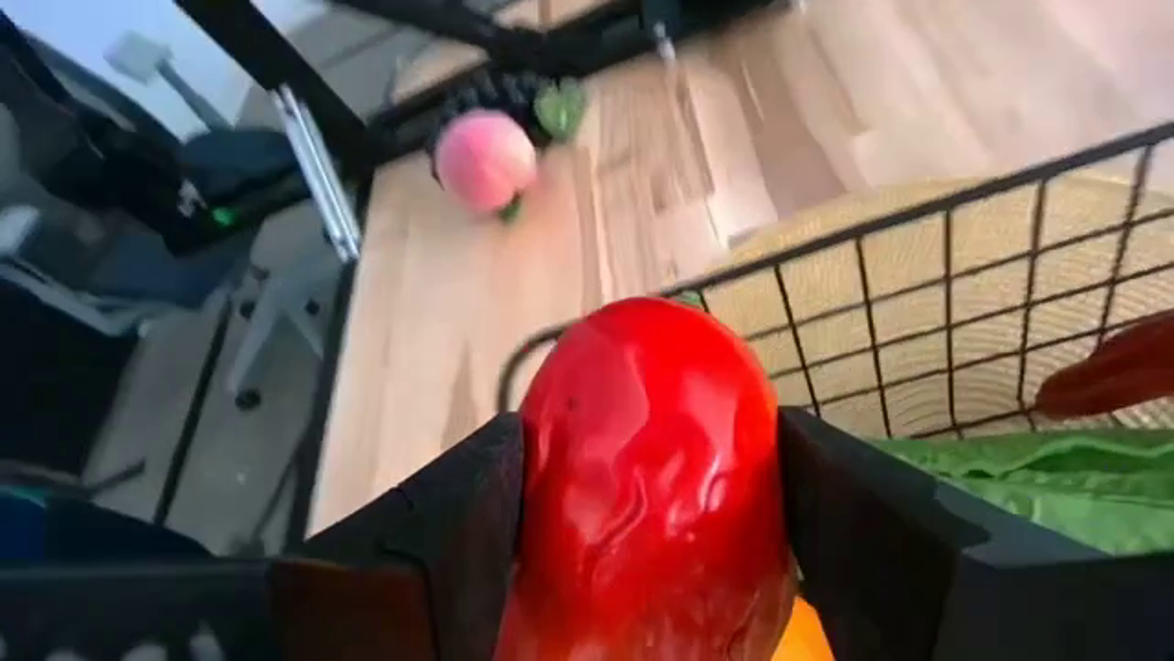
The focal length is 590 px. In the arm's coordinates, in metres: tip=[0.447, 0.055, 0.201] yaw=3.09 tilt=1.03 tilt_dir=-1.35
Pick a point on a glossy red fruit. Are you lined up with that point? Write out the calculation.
Glossy red fruit: pixel (655, 469)
Where the gripper would land if lowered vertically: (657, 431)
Error right in the picture ≈ 0.006 m
Error up in the picture ≈ -0.014 m
Picture right, in the arm's axes = (cos(yaw), sin(yaw)) = (cos(3.09), sin(3.09)) = (-0.999, 0.052)
Picture up, in the arm's axes = (-sin(yaw), cos(yaw)) = (-0.052, -0.999)
Move = error right × picture right + error up × picture up = 0.006 × (-0.999, 0.052) + (-0.014) × (-0.052, -0.999) = (-0.005, 0.014) m
Goal = tip + move = (0.447, 0.055) + (-0.005, 0.014) = (0.442, 0.069) m
Distance to move = √((-0.005)² + 0.014²) = 0.015 m
Lined up (within 0.02 m)? 0.015 < 0.02, so yes
